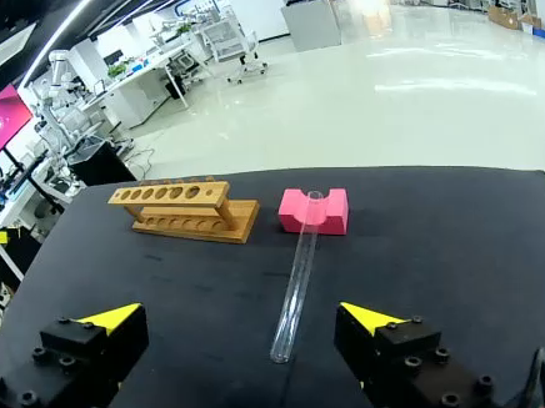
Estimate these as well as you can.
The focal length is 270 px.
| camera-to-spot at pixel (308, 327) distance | 25.0 centimetres |
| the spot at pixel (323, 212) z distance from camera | 31.6 centimetres |
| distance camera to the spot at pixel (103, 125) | 334.7 centimetres |
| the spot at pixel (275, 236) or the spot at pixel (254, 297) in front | The spot at pixel (254, 297) |
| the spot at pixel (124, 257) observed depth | 40.9 centimetres |
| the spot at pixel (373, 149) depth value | 162.1 centimetres |
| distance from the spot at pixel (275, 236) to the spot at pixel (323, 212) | 7.2 centimetres |
